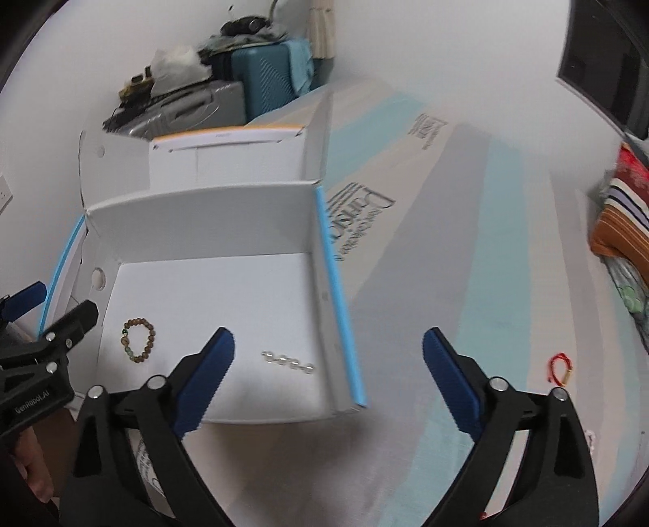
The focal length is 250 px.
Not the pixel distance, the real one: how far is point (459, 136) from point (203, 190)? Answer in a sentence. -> Between point (459, 136) and point (203, 190), the distance is 84.7 centimeters.
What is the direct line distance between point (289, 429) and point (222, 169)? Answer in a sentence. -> In the real scene, point (289, 429) and point (222, 169) are separated by 45.9 centimeters, point to point.
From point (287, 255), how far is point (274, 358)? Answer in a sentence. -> The segment joining point (287, 255) and point (274, 358) has a length of 14.9 centimeters.
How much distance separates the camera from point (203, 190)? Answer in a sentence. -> The depth at point (203, 190) is 24.8 centimeters.
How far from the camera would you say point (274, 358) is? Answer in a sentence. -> The camera is separated from point (274, 358) by 26.3 centimeters.
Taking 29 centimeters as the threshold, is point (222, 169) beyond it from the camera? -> Yes.
